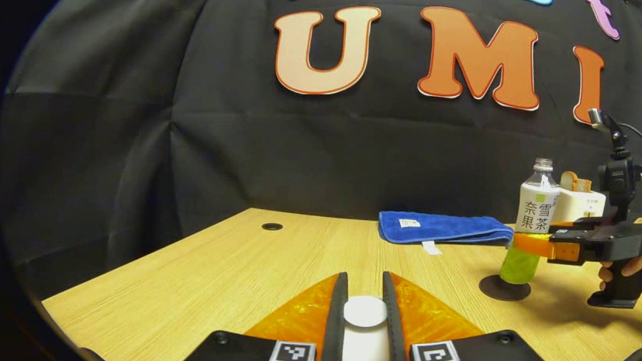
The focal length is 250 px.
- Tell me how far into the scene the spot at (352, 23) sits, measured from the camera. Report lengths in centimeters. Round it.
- 57 cm or so.
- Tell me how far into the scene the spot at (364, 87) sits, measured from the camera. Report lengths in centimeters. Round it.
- The spot at (364, 87) sits about 61 cm away.
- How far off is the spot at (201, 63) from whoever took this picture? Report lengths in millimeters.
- About 652 mm.
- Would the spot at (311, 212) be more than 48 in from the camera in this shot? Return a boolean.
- False
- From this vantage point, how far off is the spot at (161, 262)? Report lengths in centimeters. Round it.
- Maybe 36 cm.
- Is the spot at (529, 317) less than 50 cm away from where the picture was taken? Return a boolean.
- True
